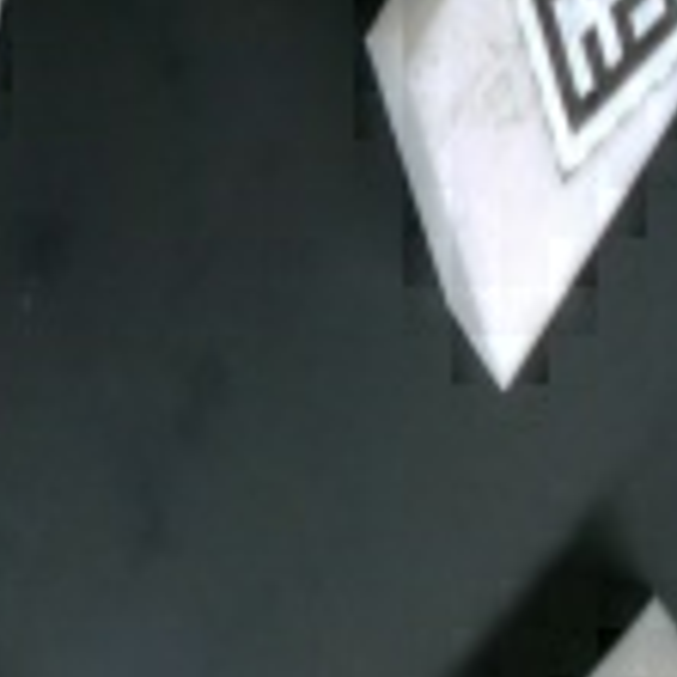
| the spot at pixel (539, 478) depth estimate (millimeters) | 208 |
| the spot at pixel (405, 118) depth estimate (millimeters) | 175 |
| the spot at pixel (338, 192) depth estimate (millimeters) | 193 |
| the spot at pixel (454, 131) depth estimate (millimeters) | 159 |
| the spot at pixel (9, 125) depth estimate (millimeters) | 181 |
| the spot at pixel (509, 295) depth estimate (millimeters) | 164 |
